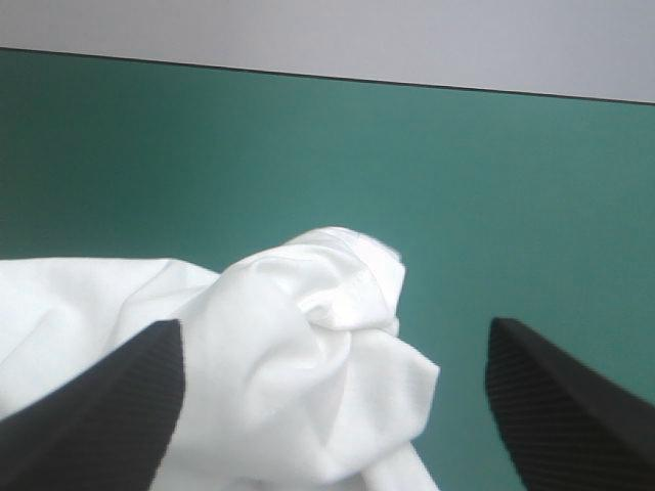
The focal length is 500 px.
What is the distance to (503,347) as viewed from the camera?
111 millimetres

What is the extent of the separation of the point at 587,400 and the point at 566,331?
194mm

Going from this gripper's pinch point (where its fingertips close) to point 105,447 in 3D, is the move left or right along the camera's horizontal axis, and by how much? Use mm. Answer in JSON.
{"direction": "left", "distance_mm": 38}

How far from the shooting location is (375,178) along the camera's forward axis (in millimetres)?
285

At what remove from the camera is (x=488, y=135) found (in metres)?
0.306

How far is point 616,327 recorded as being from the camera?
0.261 meters

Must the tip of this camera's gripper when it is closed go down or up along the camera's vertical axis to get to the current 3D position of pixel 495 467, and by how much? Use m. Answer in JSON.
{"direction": "down", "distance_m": 0.078}

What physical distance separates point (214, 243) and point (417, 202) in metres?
0.112

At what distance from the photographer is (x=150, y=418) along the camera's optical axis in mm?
103

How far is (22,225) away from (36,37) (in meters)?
0.128

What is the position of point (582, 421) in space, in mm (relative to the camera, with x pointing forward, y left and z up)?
(81, -40, -32)

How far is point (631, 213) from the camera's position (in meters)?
0.289

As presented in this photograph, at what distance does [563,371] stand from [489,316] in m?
0.172

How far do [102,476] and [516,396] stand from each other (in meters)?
0.079

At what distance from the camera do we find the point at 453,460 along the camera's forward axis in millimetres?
229

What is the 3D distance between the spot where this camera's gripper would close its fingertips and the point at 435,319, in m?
0.143

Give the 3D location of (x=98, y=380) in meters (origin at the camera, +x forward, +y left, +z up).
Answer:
(0.090, 0.040, -0.028)

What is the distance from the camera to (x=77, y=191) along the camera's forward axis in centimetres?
26.4

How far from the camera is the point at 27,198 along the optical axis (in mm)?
260

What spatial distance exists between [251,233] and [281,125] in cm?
7.2

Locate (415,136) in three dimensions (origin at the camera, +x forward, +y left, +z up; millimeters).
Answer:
(300, -52, 51)

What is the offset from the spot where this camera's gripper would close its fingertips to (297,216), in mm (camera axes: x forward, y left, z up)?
(148, 17, 35)
